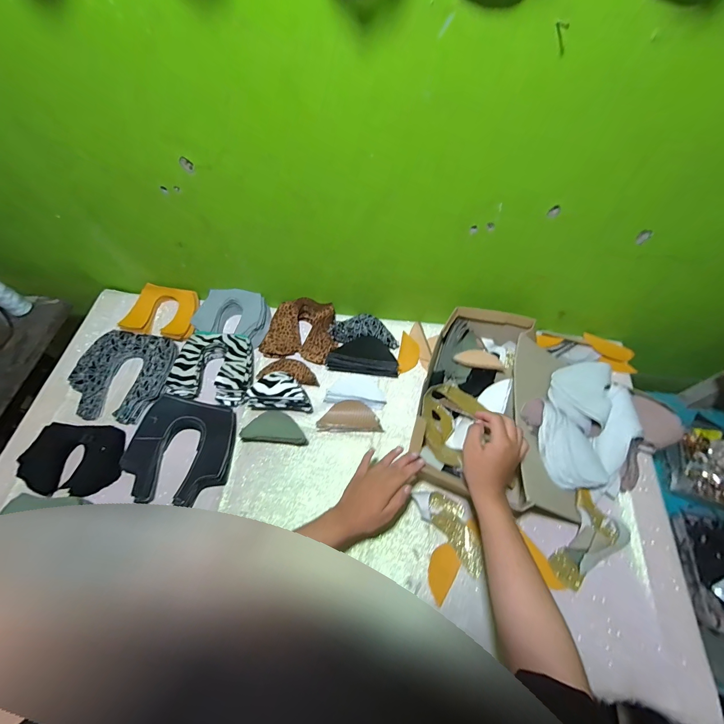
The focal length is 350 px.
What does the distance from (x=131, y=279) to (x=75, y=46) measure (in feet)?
1.53

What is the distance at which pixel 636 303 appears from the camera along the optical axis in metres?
0.68

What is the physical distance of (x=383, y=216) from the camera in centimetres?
56.8

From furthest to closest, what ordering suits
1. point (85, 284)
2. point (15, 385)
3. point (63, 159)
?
1. point (85, 284)
2. point (15, 385)
3. point (63, 159)

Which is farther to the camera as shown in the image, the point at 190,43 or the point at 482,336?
the point at 482,336

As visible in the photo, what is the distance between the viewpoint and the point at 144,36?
402 millimetres

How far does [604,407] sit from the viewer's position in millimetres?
621

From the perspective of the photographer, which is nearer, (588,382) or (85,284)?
(588,382)

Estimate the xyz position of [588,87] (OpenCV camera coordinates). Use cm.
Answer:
(24.9, -30.1, 38.0)

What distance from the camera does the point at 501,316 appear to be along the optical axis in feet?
2.20

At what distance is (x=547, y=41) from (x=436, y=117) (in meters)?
0.13

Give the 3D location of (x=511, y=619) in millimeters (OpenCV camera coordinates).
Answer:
(163, 280, 377)

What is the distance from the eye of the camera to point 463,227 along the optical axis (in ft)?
1.84

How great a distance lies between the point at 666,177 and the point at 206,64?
60.3 cm

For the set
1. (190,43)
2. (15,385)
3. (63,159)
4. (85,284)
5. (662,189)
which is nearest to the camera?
(190,43)

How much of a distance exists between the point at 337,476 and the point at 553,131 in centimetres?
60.3

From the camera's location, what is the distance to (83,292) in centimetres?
83.5

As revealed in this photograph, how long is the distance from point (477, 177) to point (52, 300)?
981 millimetres

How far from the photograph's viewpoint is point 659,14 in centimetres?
32.2

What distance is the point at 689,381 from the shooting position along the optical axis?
2.661 ft

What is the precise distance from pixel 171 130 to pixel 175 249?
0.24 meters

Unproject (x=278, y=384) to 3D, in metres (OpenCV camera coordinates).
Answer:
(-0.155, 0.042, 0.645)

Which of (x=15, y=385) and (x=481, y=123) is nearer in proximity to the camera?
(x=481, y=123)
